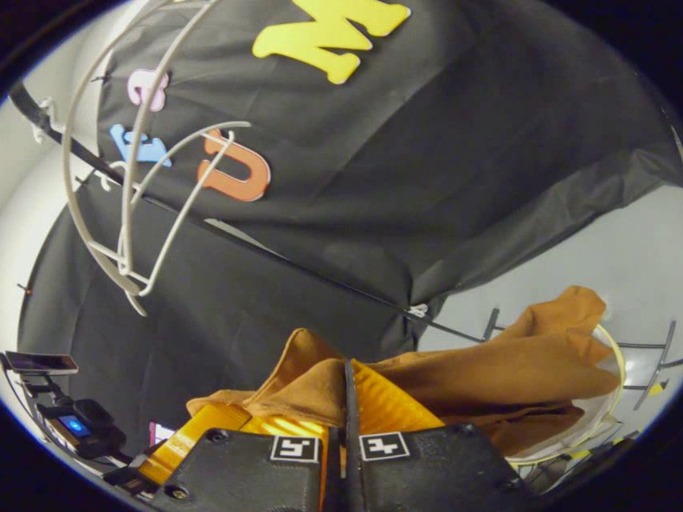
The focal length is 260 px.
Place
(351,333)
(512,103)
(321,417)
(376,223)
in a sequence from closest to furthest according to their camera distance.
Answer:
(321,417) < (512,103) < (376,223) < (351,333)

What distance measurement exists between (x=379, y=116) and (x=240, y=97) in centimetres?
40.8

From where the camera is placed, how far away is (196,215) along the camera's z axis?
1.007 m

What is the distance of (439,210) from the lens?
2.937 feet

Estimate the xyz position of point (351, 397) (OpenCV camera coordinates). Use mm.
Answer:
(5, 71, 98)

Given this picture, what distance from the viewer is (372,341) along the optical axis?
1305 millimetres

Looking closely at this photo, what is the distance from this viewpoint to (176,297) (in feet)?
2.994

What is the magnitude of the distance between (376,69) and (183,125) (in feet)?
2.096

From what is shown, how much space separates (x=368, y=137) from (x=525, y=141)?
20.56 inches

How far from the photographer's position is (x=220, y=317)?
100.5cm

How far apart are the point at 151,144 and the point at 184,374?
1199mm

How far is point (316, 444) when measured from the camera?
60 mm

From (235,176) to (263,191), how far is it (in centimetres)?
12.6

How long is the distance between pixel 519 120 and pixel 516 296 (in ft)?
2.941

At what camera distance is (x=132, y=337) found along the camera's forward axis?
2.886 feet

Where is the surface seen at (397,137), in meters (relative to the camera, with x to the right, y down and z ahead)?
(0.166, -0.392, 0.670)

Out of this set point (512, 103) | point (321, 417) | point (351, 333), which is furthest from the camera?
point (351, 333)

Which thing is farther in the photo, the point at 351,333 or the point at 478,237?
the point at 351,333

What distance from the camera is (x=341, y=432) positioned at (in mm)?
76

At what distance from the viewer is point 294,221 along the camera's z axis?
3.283 ft

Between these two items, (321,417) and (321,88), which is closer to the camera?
(321,417)

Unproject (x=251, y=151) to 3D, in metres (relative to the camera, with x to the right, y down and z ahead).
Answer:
(-0.291, -0.391, 0.746)
